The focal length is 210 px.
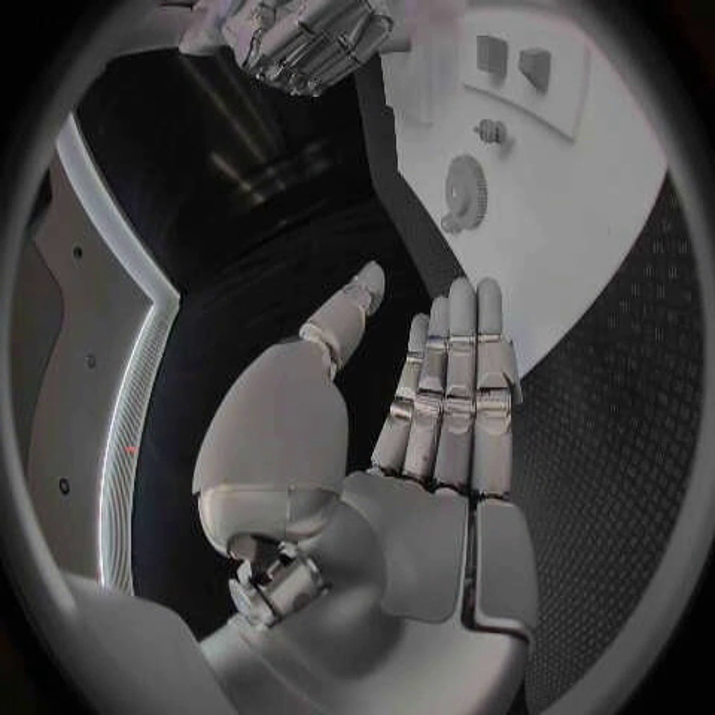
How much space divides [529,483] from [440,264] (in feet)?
0.975

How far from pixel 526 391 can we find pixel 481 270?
11.3 centimetres

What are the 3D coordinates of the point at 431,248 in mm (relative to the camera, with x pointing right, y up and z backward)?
(132, 163, -340)

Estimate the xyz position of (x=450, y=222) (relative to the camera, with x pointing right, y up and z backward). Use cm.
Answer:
(10.4, 12.4, -19.7)

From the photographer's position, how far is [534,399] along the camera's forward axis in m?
0.149

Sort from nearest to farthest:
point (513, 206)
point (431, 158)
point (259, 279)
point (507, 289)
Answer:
point (513, 206) → point (507, 289) → point (431, 158) → point (259, 279)

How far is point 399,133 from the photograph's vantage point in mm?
270

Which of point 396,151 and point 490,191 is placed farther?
point 396,151

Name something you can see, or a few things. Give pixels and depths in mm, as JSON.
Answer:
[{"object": "gear", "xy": [465, 185], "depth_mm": 148}]

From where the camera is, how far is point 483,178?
5.22 inches

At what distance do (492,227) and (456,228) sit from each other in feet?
0.182

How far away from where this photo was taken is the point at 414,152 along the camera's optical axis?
250 millimetres

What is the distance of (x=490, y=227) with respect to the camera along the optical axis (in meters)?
0.151

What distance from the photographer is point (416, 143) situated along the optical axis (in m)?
0.233

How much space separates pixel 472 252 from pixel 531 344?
0.358 feet

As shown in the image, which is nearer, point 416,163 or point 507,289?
point 507,289

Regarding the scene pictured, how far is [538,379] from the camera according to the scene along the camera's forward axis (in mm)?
138

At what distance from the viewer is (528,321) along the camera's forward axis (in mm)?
133
